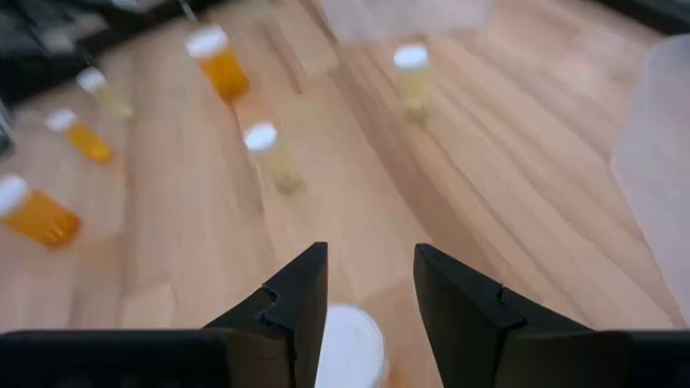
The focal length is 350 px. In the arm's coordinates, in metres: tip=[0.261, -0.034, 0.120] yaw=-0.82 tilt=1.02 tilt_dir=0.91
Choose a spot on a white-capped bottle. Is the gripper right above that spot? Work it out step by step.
White-capped bottle: at (349, 347)
Going straight down, the gripper lands at: (413, 350)
Error right in the picture ≈ -0.024 m
Error up in the picture ≈ -0.012 m
Picture right, in the arm's axes = (cos(yaw), sin(yaw)) = (cos(-0.82), sin(-0.82)) = (0.682, -0.731)
Picture up, in the arm's axes = (-sin(yaw), cos(yaw)) = (0.731, 0.682)
Move = error right × picture right + error up × picture up = -0.024 × (0.682, -0.731) + (-0.012) × (0.731, 0.682) = (-0.025, 0.009) m
Target = tip + move = (0.261, -0.034) + (-0.025, 0.009) = (0.236, -0.025) m
Distance to move = √((-0.025)² + 0.009²) = 0.027 m
Lined up (within 0.02 m)? 0.027 ≥ 0.02, so no
